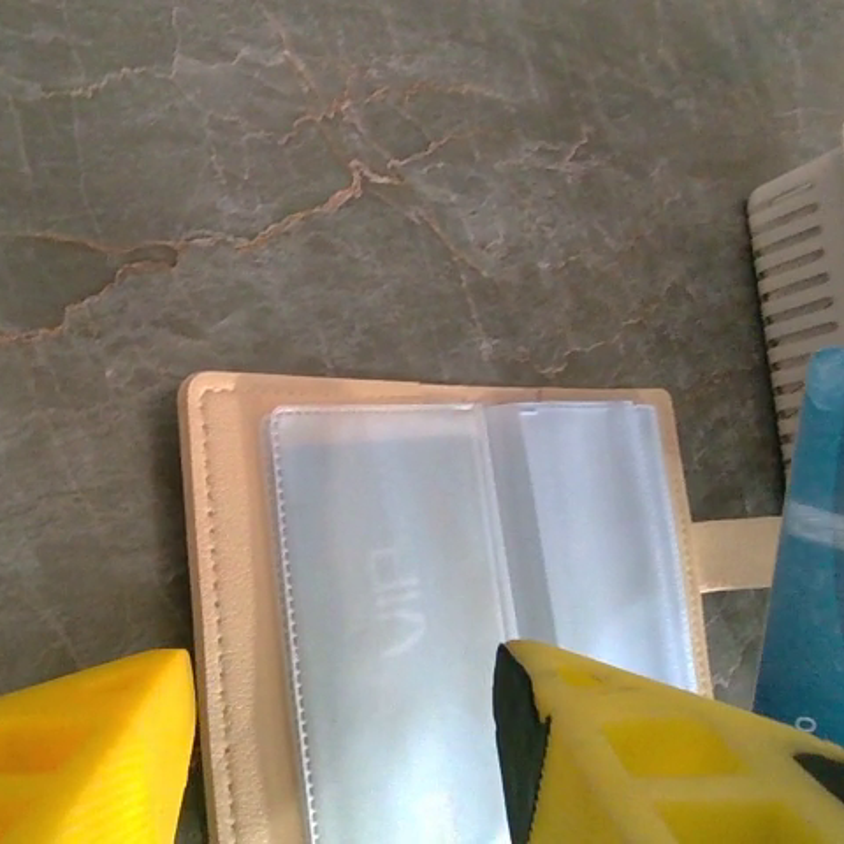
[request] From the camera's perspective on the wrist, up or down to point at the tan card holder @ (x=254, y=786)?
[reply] down
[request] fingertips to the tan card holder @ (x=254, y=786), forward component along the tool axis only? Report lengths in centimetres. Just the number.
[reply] 0.7
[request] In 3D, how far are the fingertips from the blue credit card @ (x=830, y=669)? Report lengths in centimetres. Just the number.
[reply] 9.0
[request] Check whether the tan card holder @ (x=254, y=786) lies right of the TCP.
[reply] nope
